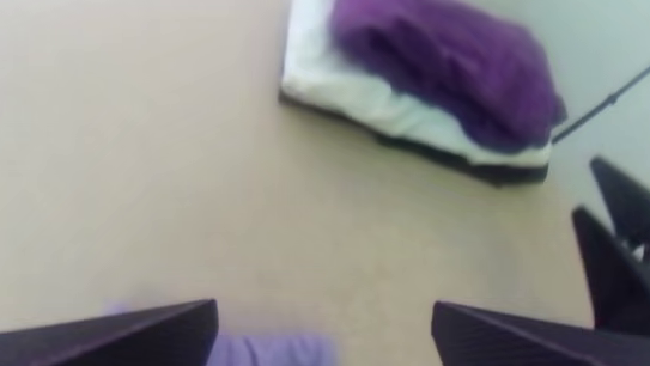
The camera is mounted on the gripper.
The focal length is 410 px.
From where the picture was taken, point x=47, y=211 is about 226 millimetres away.
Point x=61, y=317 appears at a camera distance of 200 millimetres.
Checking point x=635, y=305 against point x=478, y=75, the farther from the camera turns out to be point x=478, y=75.
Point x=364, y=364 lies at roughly 273 millimetres from the camera.
